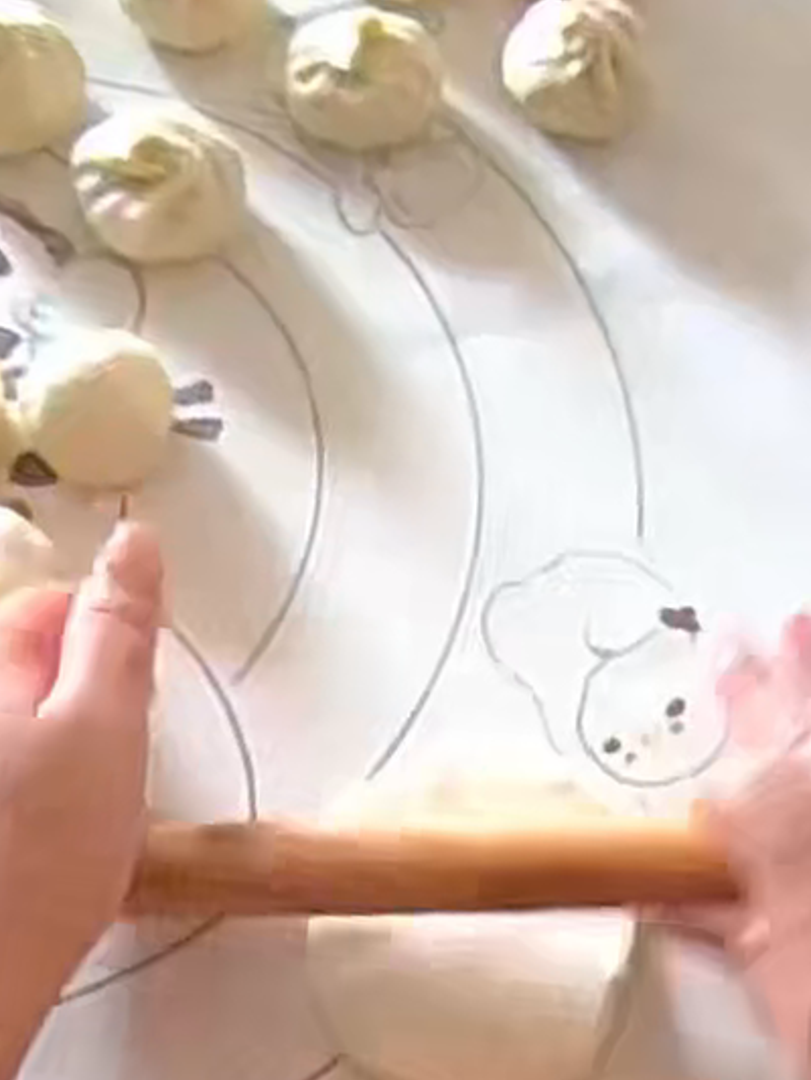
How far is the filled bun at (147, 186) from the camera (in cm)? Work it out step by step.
Opposite edges: (72, 185), (246, 185)
Physical span ≈ 5.8 cm
Apparent span = 246 − 72 = 174 px
Focal length ≈ 1570 px
Depth = focal length × physical span ÷ apparent span = 1570 × 5.8 ÷ 174 = 52.3 cm
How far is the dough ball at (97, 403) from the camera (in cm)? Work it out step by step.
Opposite edges: (98, 331), (98, 494)
Physical span ≈ 5.0 cm
Apparent span = 494 − 331 = 163 px
Depth = focal length × physical span ÷ apparent span = 1570 × 5.0 ÷ 163 = 48.2 cm
